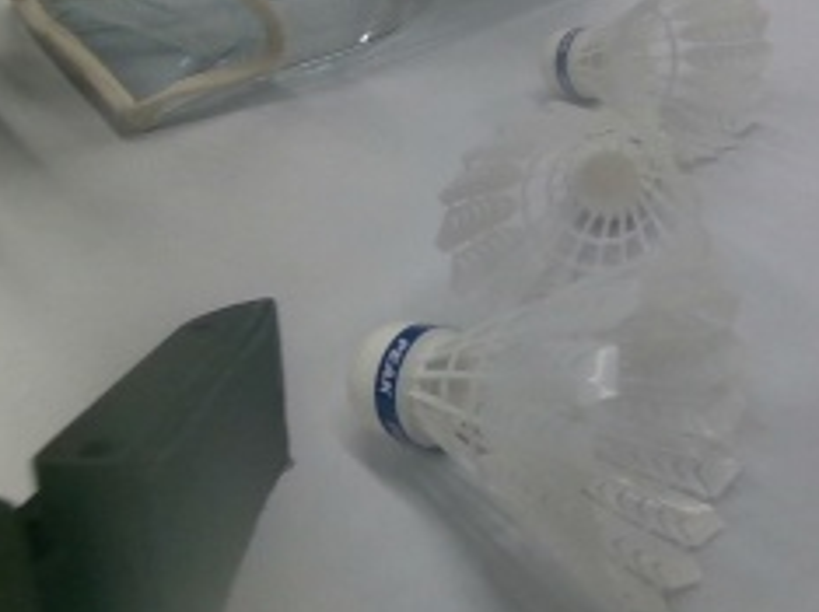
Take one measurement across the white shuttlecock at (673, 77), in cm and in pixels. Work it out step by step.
Actual span ≈ 5.7 cm
Endpoints: (637, 4), (711, 155)
Span in the image = √((711 - 637)² + (155 - 4)²) = 168 px
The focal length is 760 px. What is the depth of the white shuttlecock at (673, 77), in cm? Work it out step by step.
Distance from the camera = focal length × actual span / span in the image = 760 × 5.7 / 168 = 25.8 cm
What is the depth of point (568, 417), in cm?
10.9
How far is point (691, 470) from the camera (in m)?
0.16
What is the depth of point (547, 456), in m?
0.11
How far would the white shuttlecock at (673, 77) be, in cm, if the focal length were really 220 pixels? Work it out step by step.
Distance from the camera = focal length × actual span / span in the image = 220 × 5.7 / 168 = 7.5 cm
